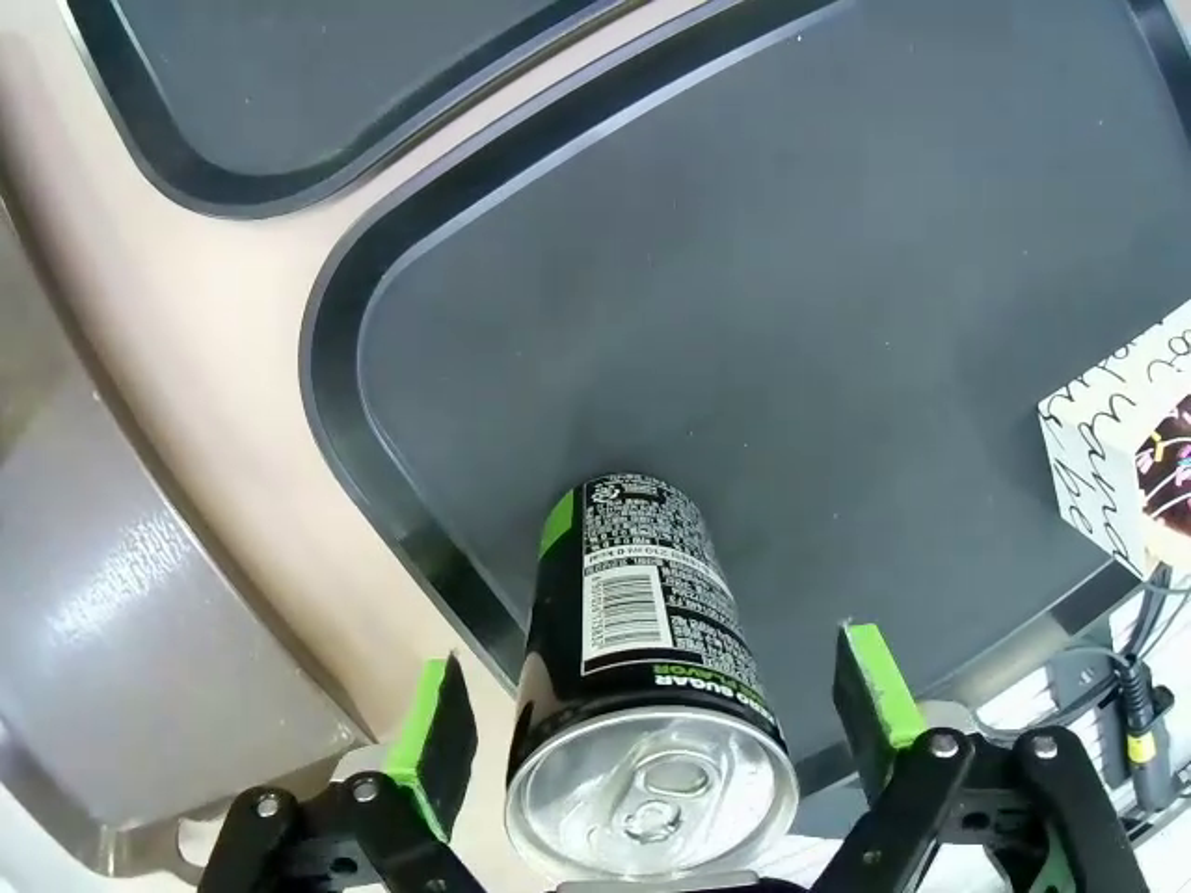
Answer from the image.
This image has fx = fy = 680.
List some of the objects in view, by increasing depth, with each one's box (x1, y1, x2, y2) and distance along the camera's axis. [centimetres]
- black soda can: [506, 473, 798, 882]; 10.6 cm
- dark gray tray: [67, 0, 640, 218]; 16.8 cm
- white patterned box: [1038, 301, 1191, 579]; 16.9 cm
- dark gray tray: [301, 0, 1191, 791]; 18.8 cm

